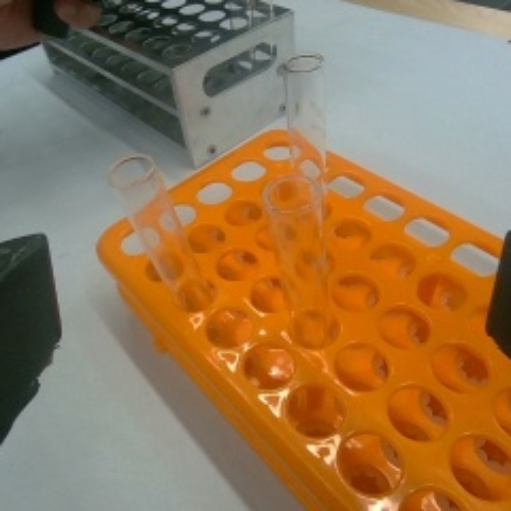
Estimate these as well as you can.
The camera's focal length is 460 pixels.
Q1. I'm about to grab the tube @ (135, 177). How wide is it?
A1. 1.4 cm.

